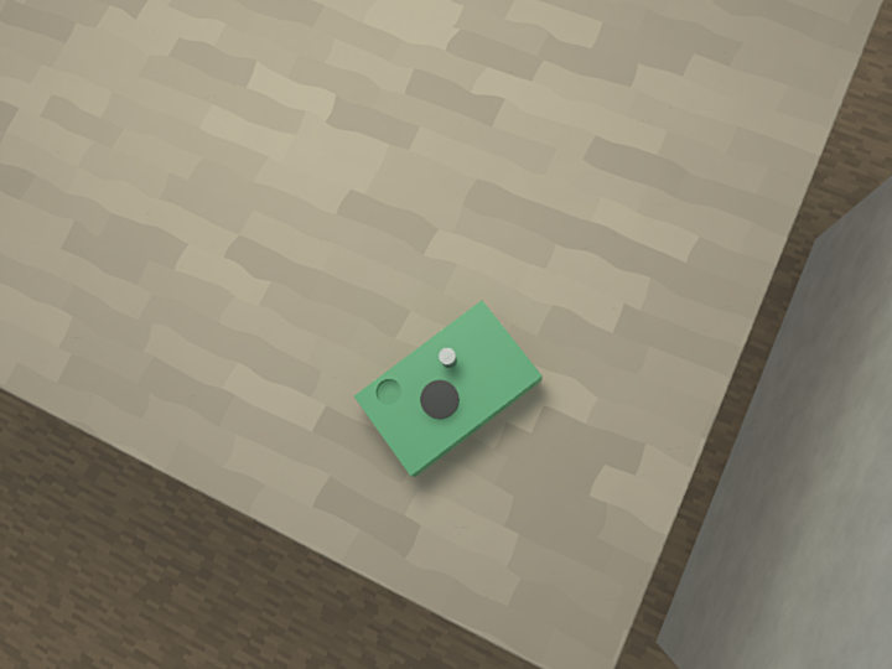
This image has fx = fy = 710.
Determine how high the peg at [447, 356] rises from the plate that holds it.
~27 mm
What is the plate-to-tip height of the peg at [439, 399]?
~7 mm
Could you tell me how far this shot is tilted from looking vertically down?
~13 deg
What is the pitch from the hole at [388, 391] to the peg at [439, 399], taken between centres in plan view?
~58 mm
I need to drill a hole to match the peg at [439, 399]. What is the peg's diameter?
~43 mm
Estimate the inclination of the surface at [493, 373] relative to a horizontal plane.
~0 deg
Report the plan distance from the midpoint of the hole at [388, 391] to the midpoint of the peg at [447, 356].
~76 mm
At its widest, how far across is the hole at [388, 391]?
~29 mm
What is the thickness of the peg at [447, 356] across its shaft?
~18 mm
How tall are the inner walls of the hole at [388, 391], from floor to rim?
~8 mm
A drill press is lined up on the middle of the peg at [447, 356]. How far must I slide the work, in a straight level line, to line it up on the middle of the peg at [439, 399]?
~45 mm
